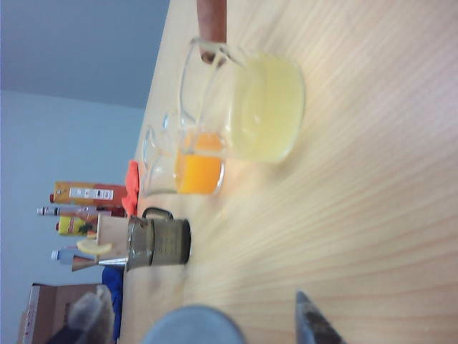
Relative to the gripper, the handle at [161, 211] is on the left.
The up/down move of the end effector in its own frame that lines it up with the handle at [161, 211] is 6.3 inches down.
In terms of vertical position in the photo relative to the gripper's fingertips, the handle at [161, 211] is further up.
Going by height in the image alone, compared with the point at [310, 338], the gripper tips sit higher.
